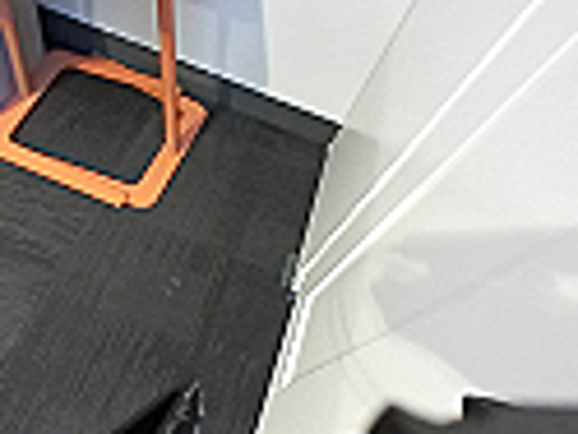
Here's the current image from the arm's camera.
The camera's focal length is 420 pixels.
- What's the depth of the point at x=376, y=126 in this frame, in centimetres? Tell me briefly.
- 94.1 centimetres or so.
- Not the pixel distance, the real one: how far is the point at x=376, y=126 from the point at x=34, y=260, in centimetres? Tell me briefly.
- About 84.2 centimetres apart.
- Can you see whether the point at x=25, y=182 or the point at x=330, y=99 is farther from the camera? Tell me briefly.
- I'd go with the point at x=330, y=99.
- Give me the depth of the point at x=219, y=320. Use centimetres. Tell me briefly.
- I'd say 97.5 centimetres.
- How much farther from the viewer is the point at x=270, y=173 than the point at x=34, y=260, in centimetres? Tell me briefly.
- Something like 37.1 centimetres.
- In this photo, does the point at x=164, y=205 lie less than 240 centimetres from the point the shot was taken from?
- yes
- How much is the distance from the point at x=219, y=320 to the point at x=164, y=205, in centimetres? Tell me briefly.
- The distance is about 35.6 centimetres.
